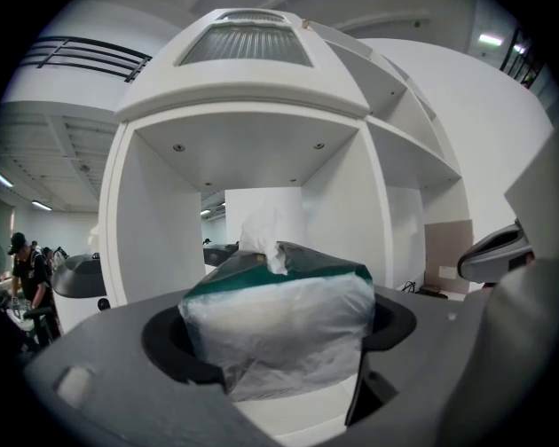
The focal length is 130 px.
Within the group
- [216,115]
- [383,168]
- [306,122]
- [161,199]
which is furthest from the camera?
[383,168]

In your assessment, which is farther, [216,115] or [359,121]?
[359,121]

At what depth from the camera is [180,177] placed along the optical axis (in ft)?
0.639

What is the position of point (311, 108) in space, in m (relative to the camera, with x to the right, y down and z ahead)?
(0.034, -0.124, 0.115)

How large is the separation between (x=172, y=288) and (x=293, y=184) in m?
0.315

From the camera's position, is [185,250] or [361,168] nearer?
[361,168]

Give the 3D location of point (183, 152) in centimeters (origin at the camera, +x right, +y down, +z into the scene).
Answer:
(-12.5, -9.2, 14.0)

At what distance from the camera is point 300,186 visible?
34.9cm

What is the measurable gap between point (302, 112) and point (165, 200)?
0.668ft

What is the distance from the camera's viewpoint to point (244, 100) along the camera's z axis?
3.96 inches

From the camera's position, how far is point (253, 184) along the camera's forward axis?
0.292m

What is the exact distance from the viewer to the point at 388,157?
0.222m

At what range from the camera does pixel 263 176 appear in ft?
0.846

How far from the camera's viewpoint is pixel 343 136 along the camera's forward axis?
145 mm

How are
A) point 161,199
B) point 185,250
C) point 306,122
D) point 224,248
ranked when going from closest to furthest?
point 306,122 → point 161,199 → point 185,250 → point 224,248

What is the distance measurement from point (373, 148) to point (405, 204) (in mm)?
713

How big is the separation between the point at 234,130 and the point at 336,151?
148 mm

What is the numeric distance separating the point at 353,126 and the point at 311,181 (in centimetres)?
15.7

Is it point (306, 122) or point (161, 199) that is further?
point (161, 199)

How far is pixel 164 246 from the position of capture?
0.145m

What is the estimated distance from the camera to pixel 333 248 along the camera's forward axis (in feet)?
0.733

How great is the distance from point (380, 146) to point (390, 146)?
0.080 ft

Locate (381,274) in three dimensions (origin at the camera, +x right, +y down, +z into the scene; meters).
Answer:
(0.115, 0.058, 0.125)
